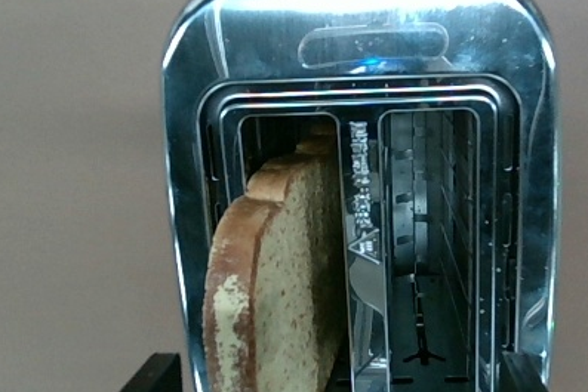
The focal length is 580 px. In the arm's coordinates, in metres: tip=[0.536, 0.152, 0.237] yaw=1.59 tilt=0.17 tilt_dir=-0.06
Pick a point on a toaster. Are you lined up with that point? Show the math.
Toaster: at (418, 55)
Spot straight below the gripper: (353, 269)
Gap right in the picture ≈ 0.027 m
Gap up in the picture ≈ 0.084 m
Picture right, in the arm's axes = (cos(yaw), sin(yaw)) = (cos(1.59), sin(1.59)) = (-0.019, 1.000)
Picture up, in the arm's axes = (-sin(yaw), cos(yaw)) = (-1.000, -0.019)
Move = gap right * picture right + gap up * picture up = 0.027 * (-0.019, 1.000) + 0.084 * (-1.000, -0.019) = (-0.085, 0.025) m
New position = tip + move = (0.536, 0.152) + (-0.085, 0.025) = (0.451, 0.177) m
Length of the move = sqrt((-0.085)^2 + 0.025^2) = 0.089 m
Lined up (within 0.02 m)? 0.089 >= 0.02, so no
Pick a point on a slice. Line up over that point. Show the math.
Slice: at (276, 301)
Spot straight below the gripper: (353, 269)
Gap right in the picture ≈ -0.025 m
Gap up in the picture ≈ 0.001 m
Picture right, in the arm's axes = (cos(yaw), sin(yaw)) = (cos(1.59), sin(1.59)) = (-0.019, 1.000)
Picture up, in the arm's axes = (-sin(yaw), cos(yaw)) = (-1.000, -0.019)
Move = gap right * picture right + gap up * picture up = -0.025 * (-0.019, 1.000) + 0.001 * (-1.000, -0.019) = (-0.001, -0.025) m
New position = tip + move = (0.536, 0.152) + (-0.001, -0.025) = (0.535, 0.127) m
Length of the move = sqrt((-0.001)^2 + (-0.025)^2) = 0.025 m
Lined up already (within 0.02 m)? 0.025 >= 0.02, so no
